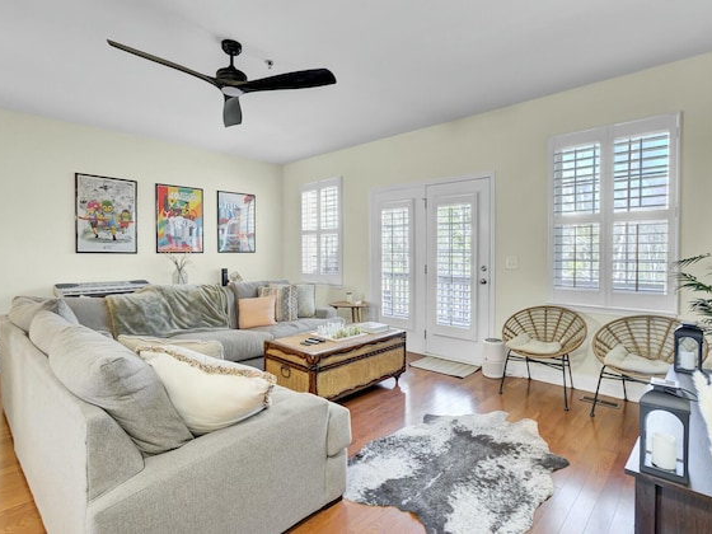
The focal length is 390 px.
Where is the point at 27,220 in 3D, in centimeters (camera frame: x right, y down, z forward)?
(-340, -48, 419)

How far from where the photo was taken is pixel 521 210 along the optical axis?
3.74m

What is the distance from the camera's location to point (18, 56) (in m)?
2.93

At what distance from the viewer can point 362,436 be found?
2.62 m

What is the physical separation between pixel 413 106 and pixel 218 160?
310 centimetres

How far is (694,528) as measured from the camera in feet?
3.98

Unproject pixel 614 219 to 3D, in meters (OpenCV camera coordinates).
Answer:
(2.16, -0.40, 3.19)

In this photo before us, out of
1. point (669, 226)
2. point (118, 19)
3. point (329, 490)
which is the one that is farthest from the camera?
point (669, 226)

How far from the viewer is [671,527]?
1.25m

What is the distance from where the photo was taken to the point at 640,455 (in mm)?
1304

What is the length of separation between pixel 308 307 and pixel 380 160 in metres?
2.06

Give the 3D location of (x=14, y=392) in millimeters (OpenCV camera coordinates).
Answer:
(-1926, 708, 2287)

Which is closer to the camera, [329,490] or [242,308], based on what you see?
[329,490]

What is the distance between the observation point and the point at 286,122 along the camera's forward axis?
4265mm

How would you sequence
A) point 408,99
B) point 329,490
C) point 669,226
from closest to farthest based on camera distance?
point 329,490 < point 669,226 < point 408,99

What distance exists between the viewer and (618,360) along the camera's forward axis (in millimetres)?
2810

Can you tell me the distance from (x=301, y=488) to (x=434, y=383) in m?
2.16

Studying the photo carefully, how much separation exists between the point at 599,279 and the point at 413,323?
82.1 inches

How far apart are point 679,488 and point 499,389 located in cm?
231

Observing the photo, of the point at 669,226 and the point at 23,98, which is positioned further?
the point at 23,98

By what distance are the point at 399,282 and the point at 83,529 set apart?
3.93m

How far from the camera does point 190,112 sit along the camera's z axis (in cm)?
403

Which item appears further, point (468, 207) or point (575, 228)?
point (468, 207)
